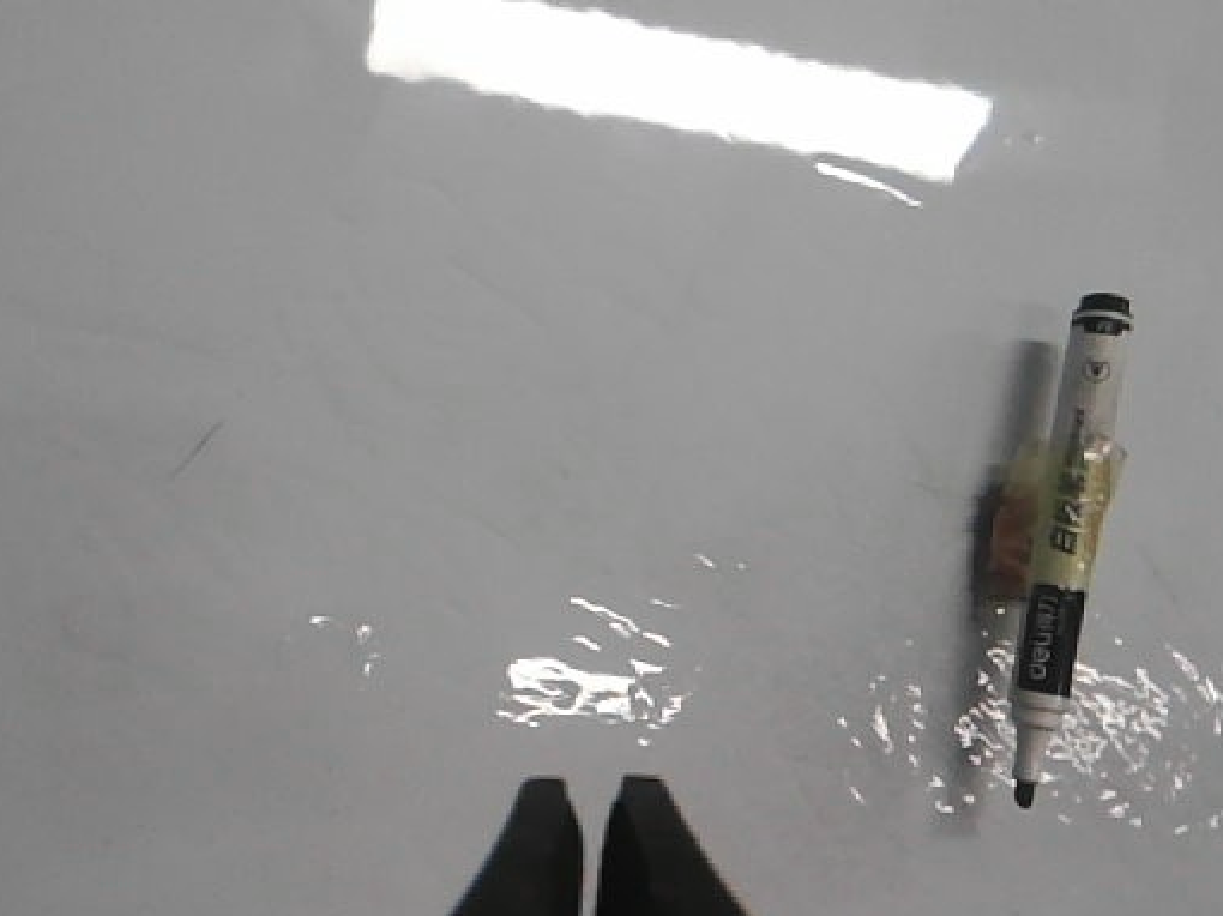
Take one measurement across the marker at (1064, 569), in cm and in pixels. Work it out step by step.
True span ≈ 13.6 cm
Opposite edges: (1023, 806), (1112, 296)
Apparent span = √((1112 − 1023)² + (806 − 296)²) = 518 px
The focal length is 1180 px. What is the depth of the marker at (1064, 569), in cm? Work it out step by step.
Depth = focal length × true span ÷ apparent span = 1180 × 13.6 ÷ 518 = 31.0 cm
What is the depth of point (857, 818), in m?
0.318
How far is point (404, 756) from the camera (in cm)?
28.3
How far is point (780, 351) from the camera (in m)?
0.314
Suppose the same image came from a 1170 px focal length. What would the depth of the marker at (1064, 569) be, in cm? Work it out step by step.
Depth = focal length × true span ÷ apparent span = 1170 × 13.6 ÷ 518 = 30.7 cm
